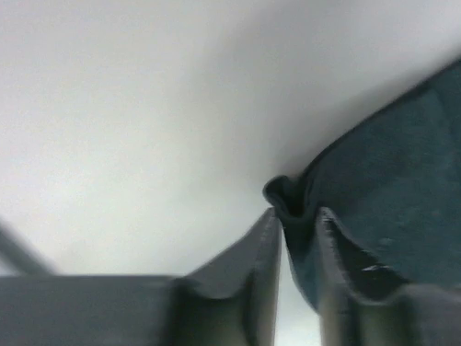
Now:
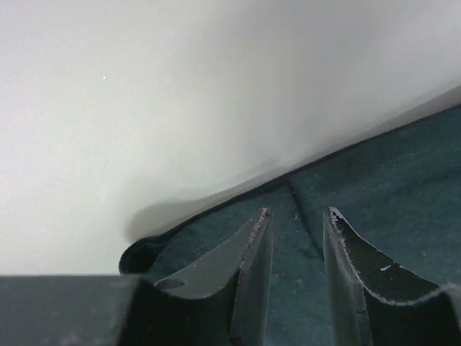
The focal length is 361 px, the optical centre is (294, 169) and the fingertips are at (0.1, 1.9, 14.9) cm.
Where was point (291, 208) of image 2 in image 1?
[438, 115]
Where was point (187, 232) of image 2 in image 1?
[329, 159]
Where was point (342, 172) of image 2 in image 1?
out of view
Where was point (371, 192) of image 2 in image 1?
out of view
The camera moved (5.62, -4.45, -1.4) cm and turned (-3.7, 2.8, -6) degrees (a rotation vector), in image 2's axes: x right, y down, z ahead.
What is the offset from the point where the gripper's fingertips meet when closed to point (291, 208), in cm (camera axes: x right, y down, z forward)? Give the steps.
In image 1: (438, 115)
Lens distortion: small
Corrected for the turn = (438, 115) rotated by (3.7, -2.8, 6) degrees = (425, 107)
Parallax in x = 425 - 291 = 134 px
Pixels from centre = 425 - 294 = 131 px
Depth = (focal length * move right - pixels from centre * move ahead) / parallax = (361 * 5.62 - 131 * (-1.4)) / 134 = (2028.82 - (-183.4)) / 134 = 2212.22 / 134 = 16.5 cm
Right of the camera = (x - centre x) * depth / focal length = (291 - 294) * 16.5 / 361 = -0.1 cm
Down from the camera = (y - centre y) * depth / focal length = (208 - 169) * 16.5 / 361 = 1.8 cm
Offset = (right, down, depth) - fingertips = (-0.1, 1.8, 16.5) - (0.1, 1.9, 14.9) = (-0.2, -0.1, 1.6) cm
Between the fingers? maybe
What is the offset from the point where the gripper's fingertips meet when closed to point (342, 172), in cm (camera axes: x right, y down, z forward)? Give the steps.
In image 1: out of view, so can't triangulate
Estimated depth ~ 16.3 cm
Right of the camera = (x - centre x) * depth / focal length = (342 - 294) * 16.3 / 361 = 2.2 cm
Down from the camera = (y - centre y) * depth / focal length = (172 - 169) * 16.3 / 361 = 0.1 cm
Offset = (right, down, depth) - fingertips = (2.2, 0.1, 16.3) - (0.1, 1.9, 14.9) = (2.1, -1.8, 1.4) cm
Between the fingers? no
